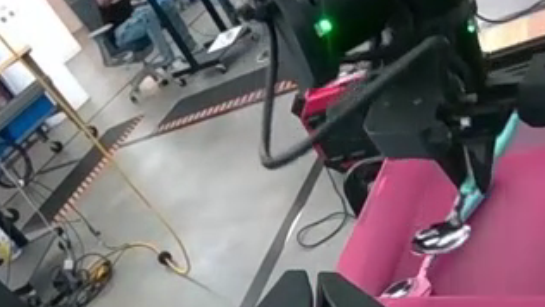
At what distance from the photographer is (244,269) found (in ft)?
7.251

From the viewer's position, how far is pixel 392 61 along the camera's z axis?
0.380 metres

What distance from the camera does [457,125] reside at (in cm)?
36.2

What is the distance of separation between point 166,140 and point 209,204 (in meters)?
1.200

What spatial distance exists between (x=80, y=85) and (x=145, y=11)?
3.813 ft

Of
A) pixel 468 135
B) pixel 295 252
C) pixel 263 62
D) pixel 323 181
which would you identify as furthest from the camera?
pixel 263 62

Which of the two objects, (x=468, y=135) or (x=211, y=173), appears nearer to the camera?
(x=468, y=135)

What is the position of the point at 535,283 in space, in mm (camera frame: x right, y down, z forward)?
(195, 97, 410)

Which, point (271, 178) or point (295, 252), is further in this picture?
point (271, 178)

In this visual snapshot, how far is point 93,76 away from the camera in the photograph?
5.408 metres

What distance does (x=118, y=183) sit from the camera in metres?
3.712

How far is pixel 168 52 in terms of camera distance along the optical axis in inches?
187.48

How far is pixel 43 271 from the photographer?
2.902 m

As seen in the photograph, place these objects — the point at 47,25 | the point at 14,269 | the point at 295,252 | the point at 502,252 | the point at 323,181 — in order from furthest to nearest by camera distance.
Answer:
the point at 47,25, the point at 14,269, the point at 323,181, the point at 295,252, the point at 502,252

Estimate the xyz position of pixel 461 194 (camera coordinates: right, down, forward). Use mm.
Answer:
(149, 32, 442)

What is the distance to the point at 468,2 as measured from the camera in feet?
1.219

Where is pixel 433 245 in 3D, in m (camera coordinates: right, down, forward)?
(0.136, 0.078, 0.470)

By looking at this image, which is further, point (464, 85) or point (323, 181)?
point (323, 181)

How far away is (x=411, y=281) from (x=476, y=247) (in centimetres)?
6.3

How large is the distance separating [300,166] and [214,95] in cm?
166.4

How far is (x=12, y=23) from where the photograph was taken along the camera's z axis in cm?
505.9

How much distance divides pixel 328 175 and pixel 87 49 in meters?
3.785
